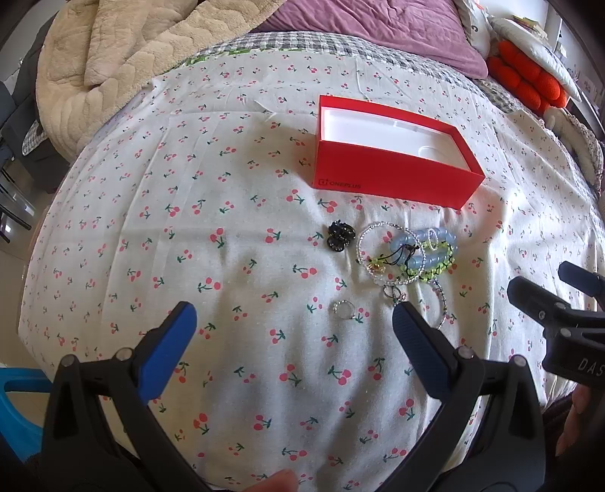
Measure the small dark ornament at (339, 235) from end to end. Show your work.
True size ≈ 2.2 cm
Opposite edges: (329, 226), (348, 244)
Apparent size = √((348 − 329)² + (244 − 226)²) = 26 px
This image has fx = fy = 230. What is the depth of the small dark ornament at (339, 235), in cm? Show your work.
Depth = focal length × true size ÷ apparent size = 230 × 2.2 ÷ 26 = 19.5 cm
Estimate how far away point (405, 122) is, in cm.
22.5
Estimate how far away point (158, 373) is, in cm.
6.3
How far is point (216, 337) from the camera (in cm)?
15.1
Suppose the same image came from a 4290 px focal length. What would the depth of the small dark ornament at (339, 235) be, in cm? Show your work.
Depth = focal length × true size ÷ apparent size = 4290 × 2.2 ÷ 26 = 363.0 cm
